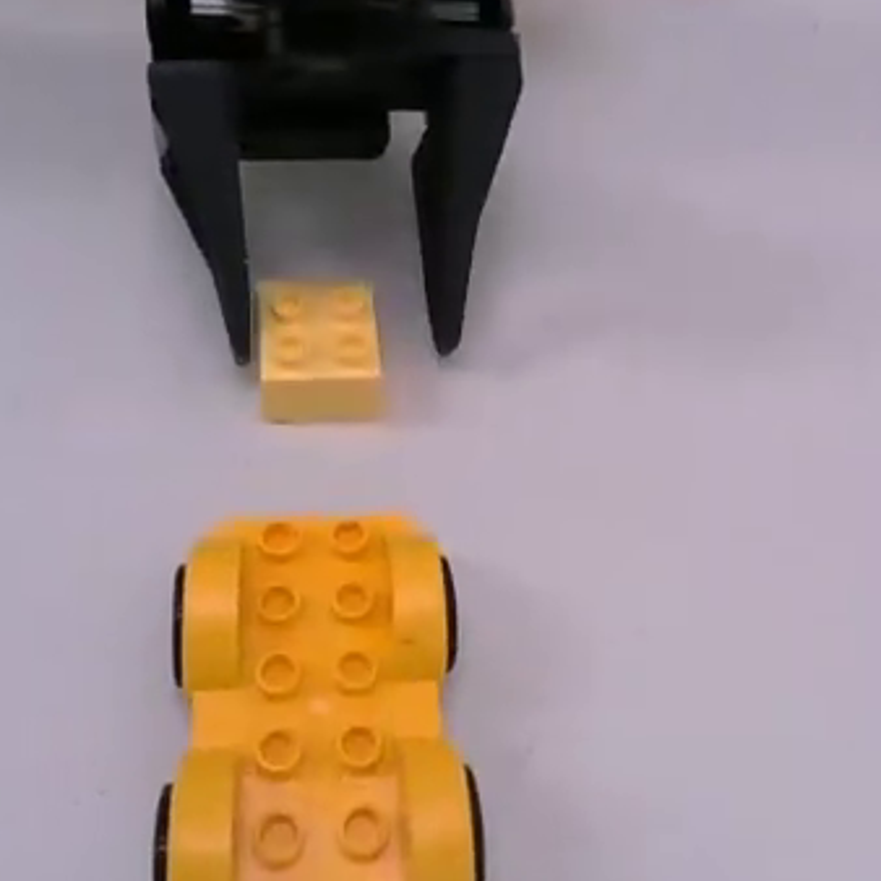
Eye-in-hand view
Q1. Looking at the gripper, is the block seen at (319, 334) off to its left or its right?
A1. left

Q2. Depth estimate for the block seen at (319, 334), please. (Unit: centimetres) Just the number.
A2. 27.9

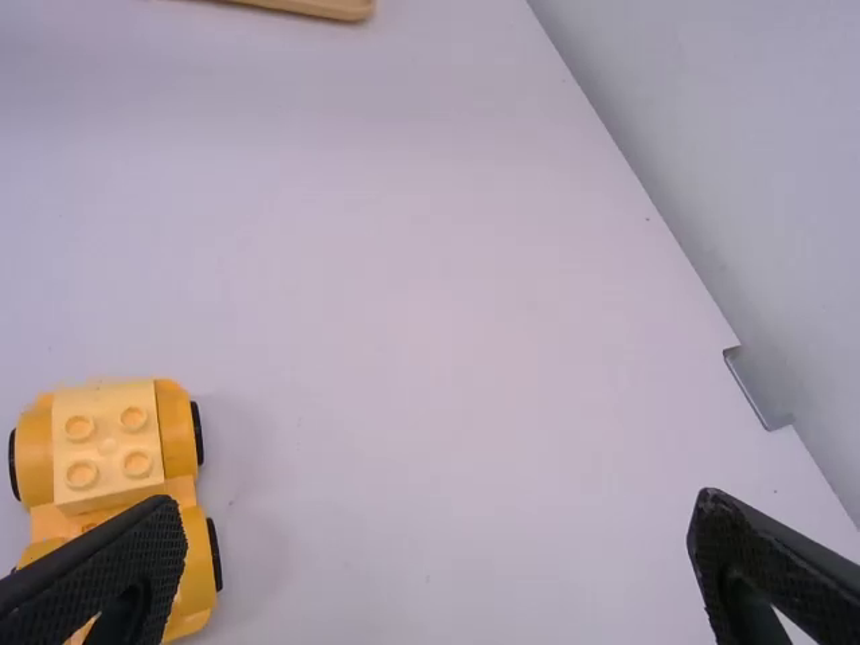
Q3. Looking at the gripper, is the block seen at (105, 437) off to its left or its right?
A3. left

Q4. Depth estimate for the block seen at (105, 437), please. (Unit: centimetres) Just the number.
A4. 17.8

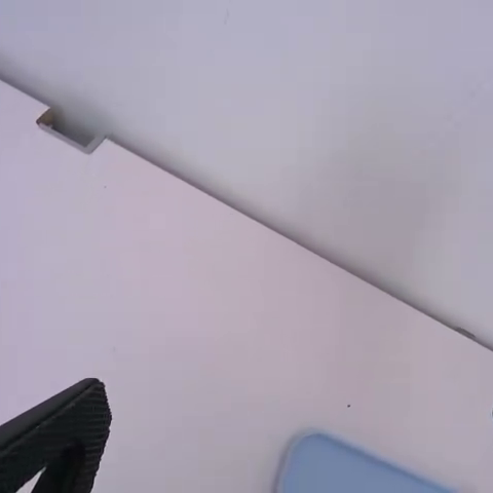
Q5. Looking at the gripper, is the blue tray seen at (323, 464) off to its left or its right?
A5. right

Q6. Depth estimate for the blue tray seen at (323, 464), please. (Unit: centimetres) Just the number.
A6. 39.5

